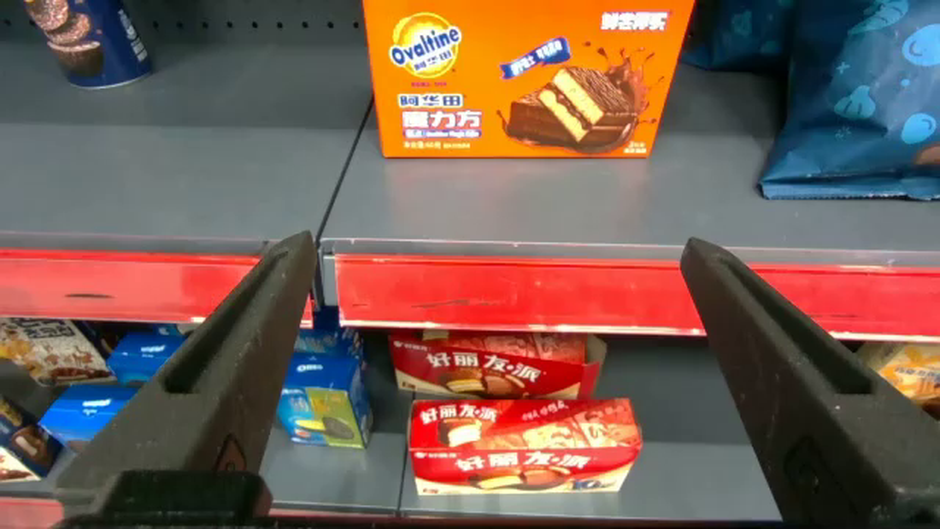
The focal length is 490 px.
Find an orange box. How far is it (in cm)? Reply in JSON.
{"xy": [525, 77], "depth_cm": 30.4}
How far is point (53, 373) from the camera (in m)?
0.614
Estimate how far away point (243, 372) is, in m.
0.084
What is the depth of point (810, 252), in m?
0.263
